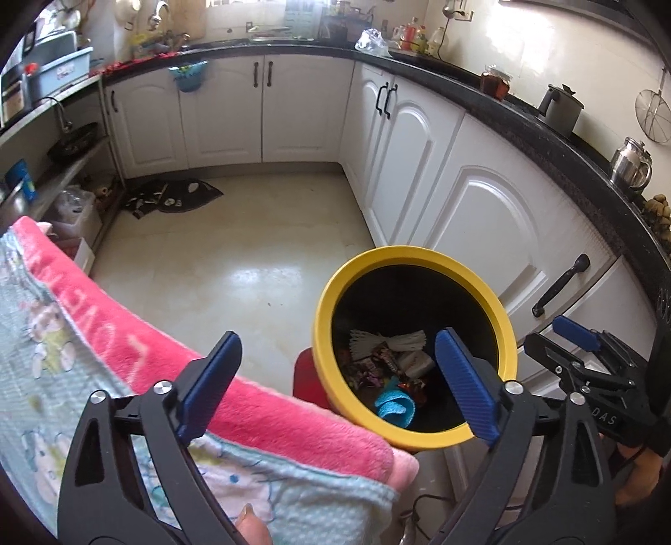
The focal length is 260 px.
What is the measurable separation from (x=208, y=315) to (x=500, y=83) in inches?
44.38

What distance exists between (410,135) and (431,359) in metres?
0.57

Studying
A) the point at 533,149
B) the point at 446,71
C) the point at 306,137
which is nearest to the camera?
the point at 533,149

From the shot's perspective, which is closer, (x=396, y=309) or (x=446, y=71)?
(x=396, y=309)

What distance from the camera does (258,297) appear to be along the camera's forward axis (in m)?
0.86

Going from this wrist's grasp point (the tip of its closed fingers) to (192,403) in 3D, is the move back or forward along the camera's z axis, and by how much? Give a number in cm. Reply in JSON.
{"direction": "back", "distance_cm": 6.7}

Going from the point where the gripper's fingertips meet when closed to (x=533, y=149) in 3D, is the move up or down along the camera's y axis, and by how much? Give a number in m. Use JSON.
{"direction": "up", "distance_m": 0.200}

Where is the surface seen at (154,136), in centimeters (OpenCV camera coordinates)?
(-91.5, -66.5, 94.9)

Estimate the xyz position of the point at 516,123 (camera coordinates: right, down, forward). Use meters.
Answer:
(0.262, -0.208, 0.263)

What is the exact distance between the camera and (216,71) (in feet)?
2.65

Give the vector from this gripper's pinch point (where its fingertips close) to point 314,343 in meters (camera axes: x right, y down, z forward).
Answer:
(-0.021, 0.043, 0.126)

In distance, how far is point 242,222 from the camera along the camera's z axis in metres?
1.09

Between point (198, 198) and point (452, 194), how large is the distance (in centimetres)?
116.3

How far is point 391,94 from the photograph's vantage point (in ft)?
2.25

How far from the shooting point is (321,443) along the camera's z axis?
0.508 feet

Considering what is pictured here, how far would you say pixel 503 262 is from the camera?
37.0 centimetres

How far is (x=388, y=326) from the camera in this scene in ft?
1.50

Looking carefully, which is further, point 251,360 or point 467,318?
point 251,360

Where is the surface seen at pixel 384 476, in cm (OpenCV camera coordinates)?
(3.8, 16.1, 14.8)

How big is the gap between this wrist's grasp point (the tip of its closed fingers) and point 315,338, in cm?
13.3

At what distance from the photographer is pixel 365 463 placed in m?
0.15

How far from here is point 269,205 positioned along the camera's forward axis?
1.19m

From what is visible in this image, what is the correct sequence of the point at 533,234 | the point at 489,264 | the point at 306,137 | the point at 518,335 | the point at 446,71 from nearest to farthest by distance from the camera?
the point at 533,234, the point at 518,335, the point at 489,264, the point at 446,71, the point at 306,137

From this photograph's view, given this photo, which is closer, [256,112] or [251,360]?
[251,360]

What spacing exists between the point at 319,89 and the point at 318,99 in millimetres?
49

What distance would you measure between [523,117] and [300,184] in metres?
1.20

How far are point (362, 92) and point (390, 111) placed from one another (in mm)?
303
